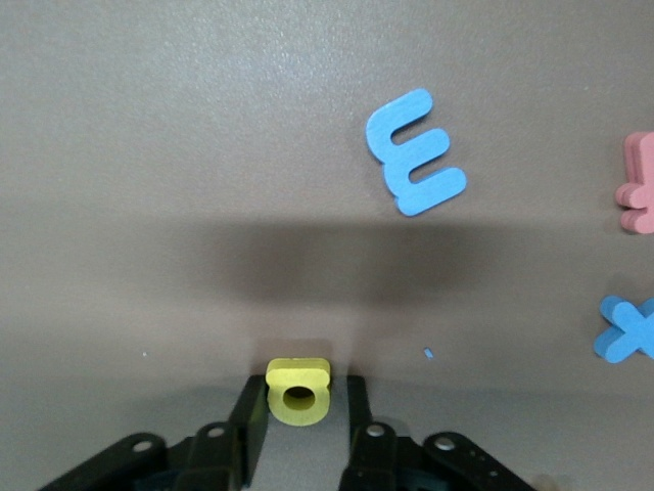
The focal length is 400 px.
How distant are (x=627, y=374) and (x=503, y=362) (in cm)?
5.0

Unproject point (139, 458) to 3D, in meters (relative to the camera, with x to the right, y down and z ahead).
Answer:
(-0.050, 0.055, 0.103)

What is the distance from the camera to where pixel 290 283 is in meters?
0.147

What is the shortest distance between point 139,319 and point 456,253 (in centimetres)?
12.2

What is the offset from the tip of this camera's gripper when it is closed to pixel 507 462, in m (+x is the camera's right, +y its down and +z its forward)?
(0.085, 0.028, 0.002)

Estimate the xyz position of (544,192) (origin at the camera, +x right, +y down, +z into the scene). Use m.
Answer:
(0.075, -0.020, 0.139)

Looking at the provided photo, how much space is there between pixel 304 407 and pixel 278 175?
90mm

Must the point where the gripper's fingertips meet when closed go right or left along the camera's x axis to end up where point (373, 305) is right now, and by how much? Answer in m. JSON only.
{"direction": "right", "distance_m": 0.027}

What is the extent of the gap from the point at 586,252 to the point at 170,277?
0.153 meters

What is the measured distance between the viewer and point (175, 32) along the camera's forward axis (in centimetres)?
12.7

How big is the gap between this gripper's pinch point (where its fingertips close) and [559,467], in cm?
11.2

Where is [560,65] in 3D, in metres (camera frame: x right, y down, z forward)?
(0.076, -0.060, 0.129)

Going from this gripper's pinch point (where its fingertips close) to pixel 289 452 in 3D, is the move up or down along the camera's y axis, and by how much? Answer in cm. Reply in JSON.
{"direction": "down", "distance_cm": 2.2}

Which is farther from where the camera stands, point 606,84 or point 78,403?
point 78,403

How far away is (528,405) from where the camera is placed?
159 millimetres

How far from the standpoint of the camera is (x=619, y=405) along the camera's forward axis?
159 millimetres

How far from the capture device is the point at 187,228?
0.142 m

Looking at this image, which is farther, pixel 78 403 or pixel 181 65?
pixel 78 403

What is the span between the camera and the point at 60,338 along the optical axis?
15.2 cm

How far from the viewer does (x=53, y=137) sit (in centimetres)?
13.5

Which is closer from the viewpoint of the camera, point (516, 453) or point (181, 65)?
point (181, 65)

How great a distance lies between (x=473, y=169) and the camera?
0.449 feet

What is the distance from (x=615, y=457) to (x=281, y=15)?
0.704ft

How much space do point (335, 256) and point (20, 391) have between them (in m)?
0.137

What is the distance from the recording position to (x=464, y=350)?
0.153m
